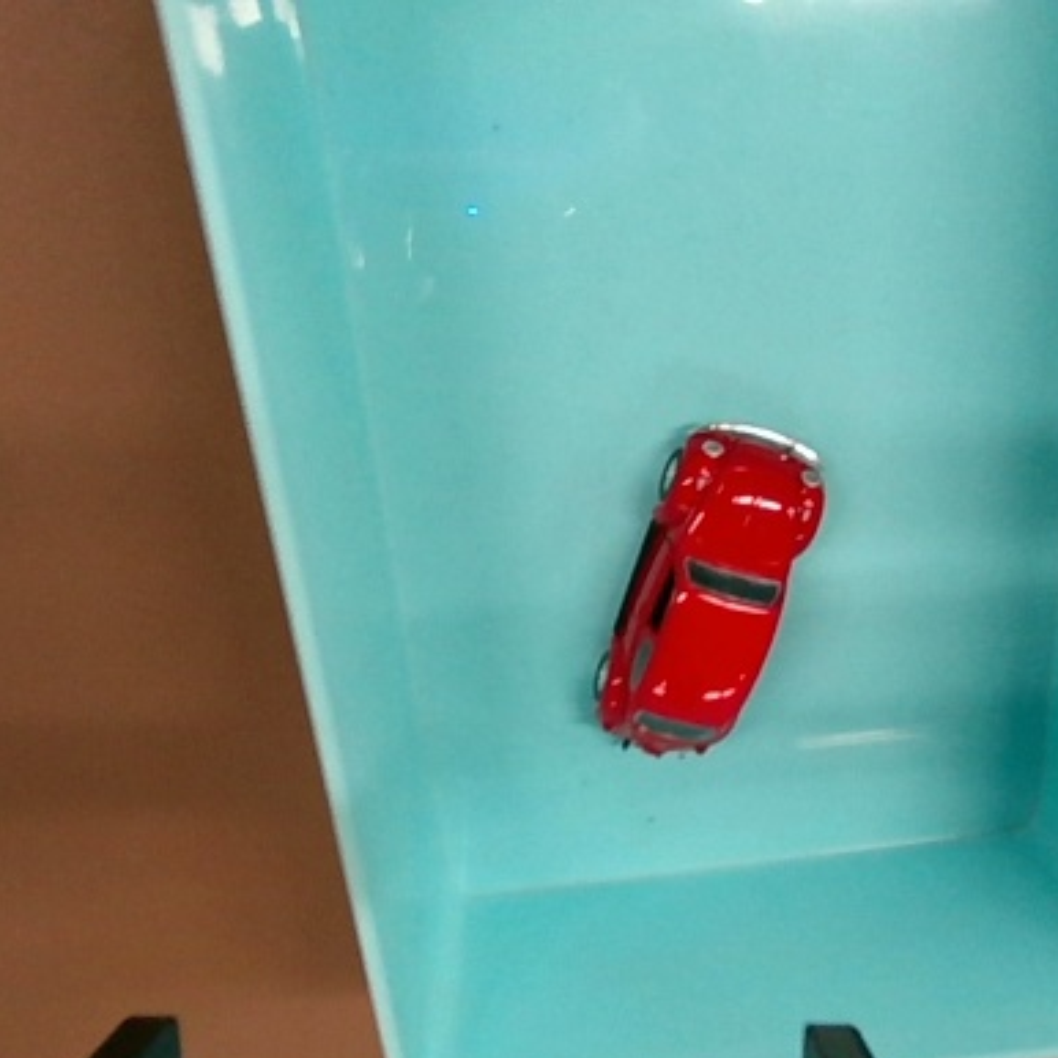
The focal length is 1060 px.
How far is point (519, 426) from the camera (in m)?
0.317
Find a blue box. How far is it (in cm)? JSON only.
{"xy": [1048, 259], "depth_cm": 31.0}
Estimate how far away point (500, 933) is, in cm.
36.7
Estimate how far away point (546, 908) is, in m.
0.377
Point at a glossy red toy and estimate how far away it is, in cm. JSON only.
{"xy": [738, 513], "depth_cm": 31.0}
